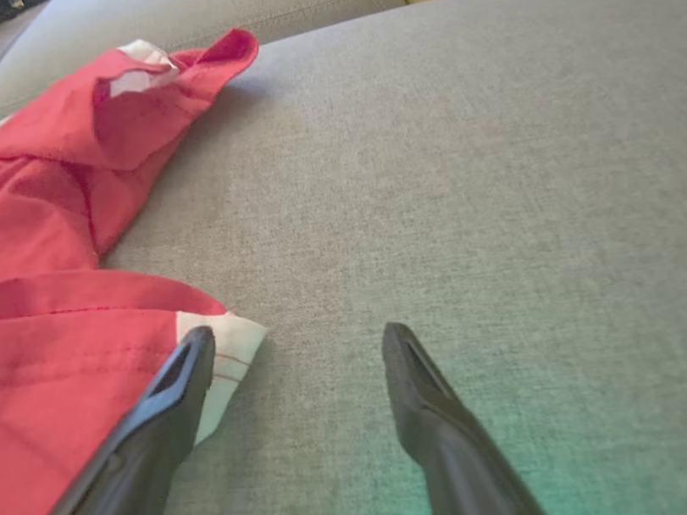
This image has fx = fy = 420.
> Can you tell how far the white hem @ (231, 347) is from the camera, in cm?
11.4
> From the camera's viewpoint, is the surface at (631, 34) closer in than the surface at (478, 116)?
No.
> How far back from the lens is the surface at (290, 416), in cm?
11.1
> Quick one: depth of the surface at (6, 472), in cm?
9.1
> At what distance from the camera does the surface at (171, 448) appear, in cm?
7.3
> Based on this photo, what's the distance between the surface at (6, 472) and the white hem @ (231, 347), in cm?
6.7
